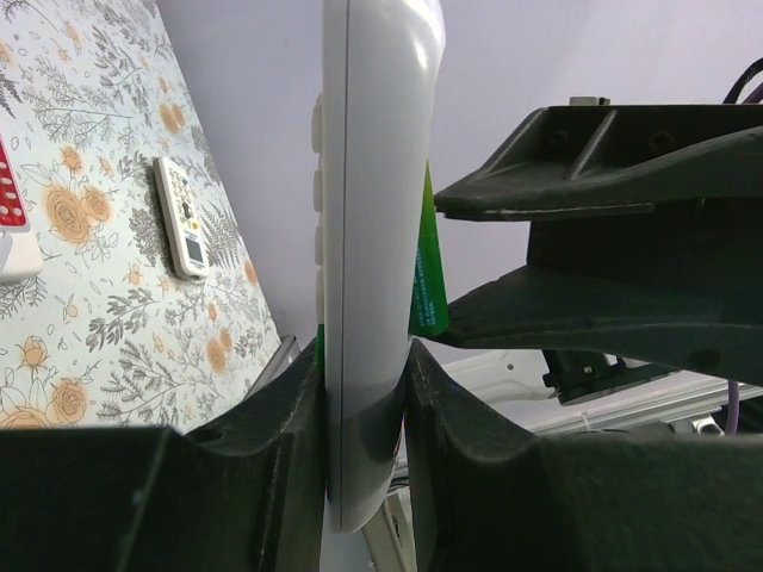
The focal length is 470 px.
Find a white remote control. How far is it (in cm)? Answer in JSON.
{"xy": [184, 227], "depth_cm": 48.5}
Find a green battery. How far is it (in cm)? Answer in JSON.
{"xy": [430, 318], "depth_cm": 11.7}
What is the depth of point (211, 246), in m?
0.60
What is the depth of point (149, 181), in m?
0.49
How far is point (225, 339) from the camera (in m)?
0.56
